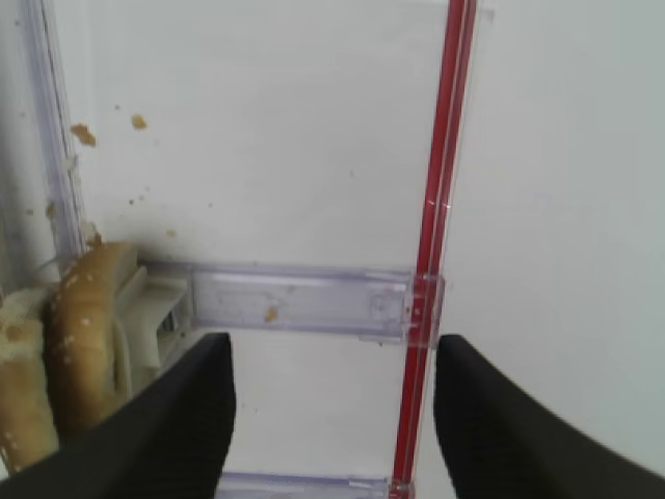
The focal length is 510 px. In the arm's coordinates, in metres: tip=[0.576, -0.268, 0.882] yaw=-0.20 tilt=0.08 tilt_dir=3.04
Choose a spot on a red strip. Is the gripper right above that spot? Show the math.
Red strip: at (436, 230)
Going straight down, the gripper lands at: (354, 212)
Offset right in the image ≈ 0.036 m
Offset up in the image ≈ -0.007 m
Image right, in the arm's axes = (cos(yaw), sin(yaw)) = (cos(-0.20), sin(-0.20)) = (0.980, -0.199)
Image up, in the arm's axes = (-sin(yaw), cos(yaw)) = (0.199, 0.980)
Move = offset right * image right + offset up * image up = 0.036 * (0.980, -0.199) + (-0.007) * (0.199, 0.980) = (0.034, -0.014) m
Target = tip + move = (0.576, -0.268) + (0.034, -0.014) = (0.610, -0.282) m
Length of the move = sqrt(0.034^2 + (-0.014)^2) = 0.037 m
Lined up (within 0.02 m)? 0.037 >= 0.02, so no
